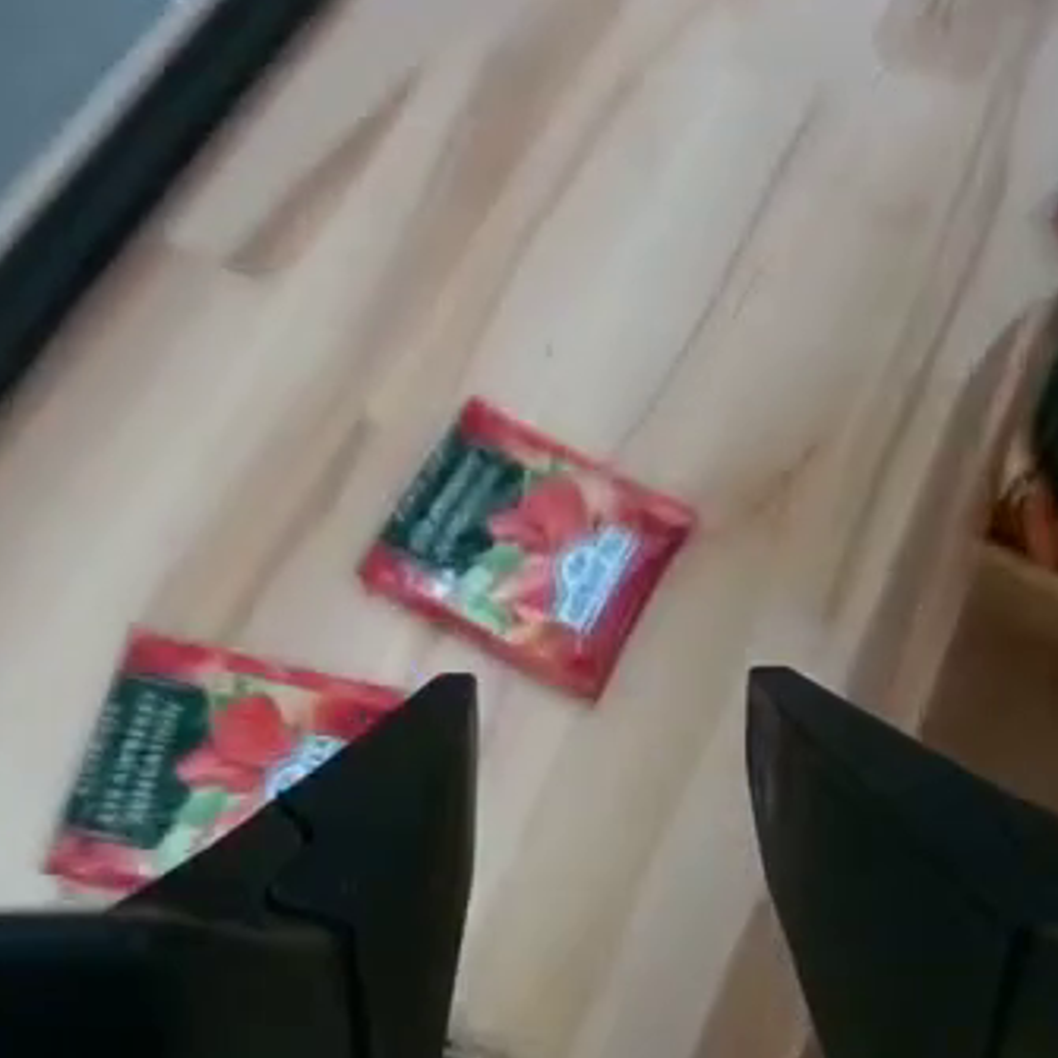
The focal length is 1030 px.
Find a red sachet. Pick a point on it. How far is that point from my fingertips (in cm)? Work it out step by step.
Where the fingertips would meet: at (619, 722), depth: about 11.0 cm
Red sachet: at (529, 544), depth: about 28.8 cm
Forward = object depth - fingertip depth = 28.8 - 11.0 = 17.8 cm
Right of the fingertips: about -0.9 cm
Down from the fingertips: about -1.9 cm
Total distance = sqrt(forward^2 + right^2 + down^2) = sqrt(17.8^2 + (-0.9)^2 + (-1.9)^2) = 17.9 cm
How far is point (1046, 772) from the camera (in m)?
0.264
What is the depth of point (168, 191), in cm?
32.6
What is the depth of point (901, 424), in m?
0.309
